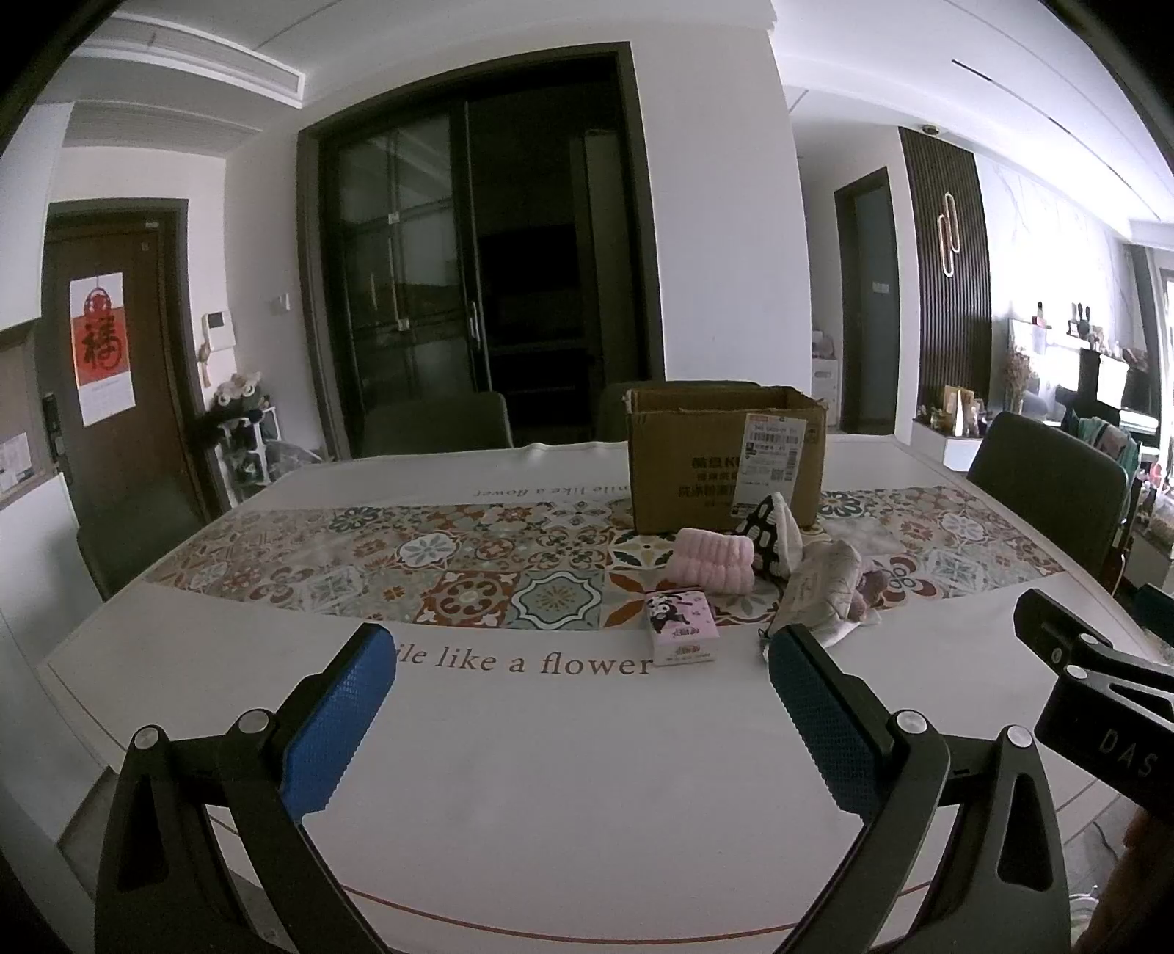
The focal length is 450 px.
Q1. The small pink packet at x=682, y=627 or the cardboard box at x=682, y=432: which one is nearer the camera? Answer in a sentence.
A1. For the small pink packet at x=682, y=627 versus the cardboard box at x=682, y=432, closer to the camera is the small pink packet.

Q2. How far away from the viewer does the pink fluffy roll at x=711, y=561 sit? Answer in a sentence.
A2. In camera coordinates, the pink fluffy roll at x=711, y=561 has a depth of 38.9 cm.

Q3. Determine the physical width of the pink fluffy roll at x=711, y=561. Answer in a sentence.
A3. The width across the pink fluffy roll at x=711, y=561 works out to 5.2 cm.

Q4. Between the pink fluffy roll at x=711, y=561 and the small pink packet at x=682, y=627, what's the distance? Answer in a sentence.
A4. The estimated distance from the small pink packet at x=682, y=627 to the pink fluffy roll at x=711, y=561 is 7.5 cm.

